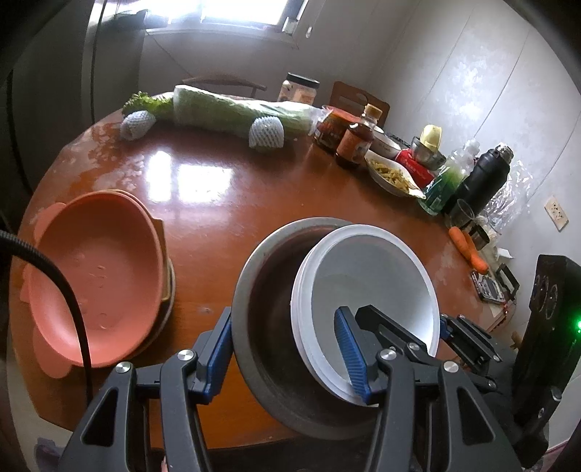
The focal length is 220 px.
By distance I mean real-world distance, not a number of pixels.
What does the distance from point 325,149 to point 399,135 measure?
98.1cm

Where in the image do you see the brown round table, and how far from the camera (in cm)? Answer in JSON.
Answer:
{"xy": [218, 203], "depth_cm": 26.6}

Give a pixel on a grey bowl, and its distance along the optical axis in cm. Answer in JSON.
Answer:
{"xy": [254, 261], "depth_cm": 12.2}

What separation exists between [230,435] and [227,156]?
0.375 metres

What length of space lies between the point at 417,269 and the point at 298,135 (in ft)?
1.247

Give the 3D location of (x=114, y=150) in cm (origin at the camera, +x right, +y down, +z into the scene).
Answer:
(-30.1, -17.8, 26.6)

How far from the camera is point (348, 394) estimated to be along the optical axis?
0.274ft

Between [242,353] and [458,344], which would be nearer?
[242,353]

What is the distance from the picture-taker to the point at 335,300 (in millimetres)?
155

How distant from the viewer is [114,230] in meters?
0.163

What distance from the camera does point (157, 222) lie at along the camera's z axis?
170mm

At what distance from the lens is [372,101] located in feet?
3.568

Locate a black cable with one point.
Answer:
(69, 298)

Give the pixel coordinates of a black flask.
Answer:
(483, 178)

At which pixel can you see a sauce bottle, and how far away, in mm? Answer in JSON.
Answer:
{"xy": [358, 139], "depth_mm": 397}

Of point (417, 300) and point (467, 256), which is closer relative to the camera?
point (417, 300)

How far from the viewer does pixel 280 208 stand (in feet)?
0.972

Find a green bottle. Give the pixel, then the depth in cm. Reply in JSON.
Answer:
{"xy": [445, 181], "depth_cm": 41.2}

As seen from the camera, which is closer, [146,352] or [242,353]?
[242,353]

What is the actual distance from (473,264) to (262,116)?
57.0 cm

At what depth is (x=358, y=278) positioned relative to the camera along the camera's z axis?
0.535 ft

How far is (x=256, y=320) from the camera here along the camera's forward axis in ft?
0.392

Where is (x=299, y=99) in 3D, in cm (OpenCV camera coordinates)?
(2.8, -41.2, 49.0)
